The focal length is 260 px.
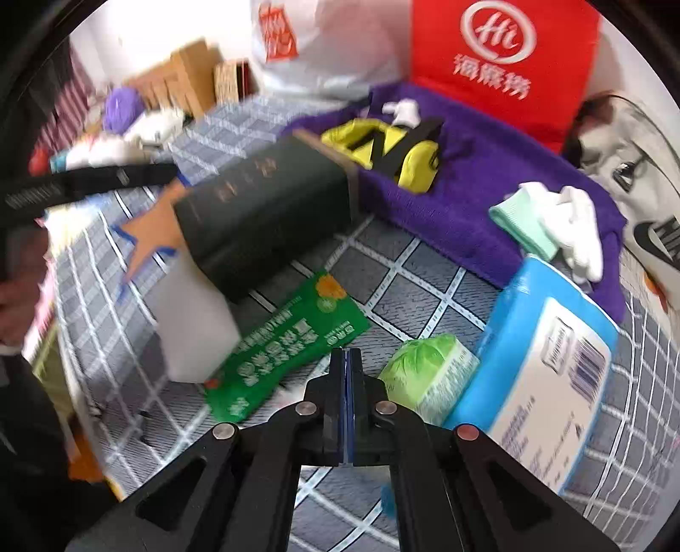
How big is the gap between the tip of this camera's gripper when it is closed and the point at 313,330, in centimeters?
4.5

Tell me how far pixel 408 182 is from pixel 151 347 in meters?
0.250

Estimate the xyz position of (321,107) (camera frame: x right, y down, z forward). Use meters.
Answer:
(-0.033, -0.259, 0.308)

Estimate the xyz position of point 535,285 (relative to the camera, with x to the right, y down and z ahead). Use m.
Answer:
(0.102, -0.002, 0.114)

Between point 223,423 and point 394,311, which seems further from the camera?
point 394,311

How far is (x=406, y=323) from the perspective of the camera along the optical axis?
17.0 cm

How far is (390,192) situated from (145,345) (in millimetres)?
234

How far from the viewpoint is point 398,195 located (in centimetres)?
17.7

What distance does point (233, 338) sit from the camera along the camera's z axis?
14.4cm

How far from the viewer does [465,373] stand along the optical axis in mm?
108

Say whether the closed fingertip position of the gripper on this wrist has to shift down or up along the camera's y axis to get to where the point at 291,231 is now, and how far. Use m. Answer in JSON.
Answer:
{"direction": "up", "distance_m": 0.074}

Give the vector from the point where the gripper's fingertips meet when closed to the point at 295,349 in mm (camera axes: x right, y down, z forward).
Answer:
(-33, 2, 33)

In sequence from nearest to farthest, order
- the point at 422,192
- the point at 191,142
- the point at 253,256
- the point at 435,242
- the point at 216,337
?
the point at 216,337 < the point at 253,256 < the point at 435,242 < the point at 422,192 < the point at 191,142

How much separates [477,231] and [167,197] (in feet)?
1.069

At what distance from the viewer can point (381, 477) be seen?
0.127 m

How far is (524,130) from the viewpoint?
220 mm

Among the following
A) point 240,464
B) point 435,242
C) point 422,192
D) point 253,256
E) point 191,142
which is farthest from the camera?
point 191,142

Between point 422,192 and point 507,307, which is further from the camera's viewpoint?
point 422,192

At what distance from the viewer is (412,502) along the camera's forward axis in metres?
0.042

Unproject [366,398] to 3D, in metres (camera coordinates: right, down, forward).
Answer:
(0.008, 0.039, 0.087)

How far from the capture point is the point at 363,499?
120mm

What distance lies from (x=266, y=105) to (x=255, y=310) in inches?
13.50

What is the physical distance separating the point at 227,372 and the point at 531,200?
0.934ft

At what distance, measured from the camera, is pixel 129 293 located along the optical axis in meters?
0.194

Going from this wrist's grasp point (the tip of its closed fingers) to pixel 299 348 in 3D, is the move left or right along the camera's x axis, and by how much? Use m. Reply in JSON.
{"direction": "left", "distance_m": 0.030}

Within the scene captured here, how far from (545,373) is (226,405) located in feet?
0.612
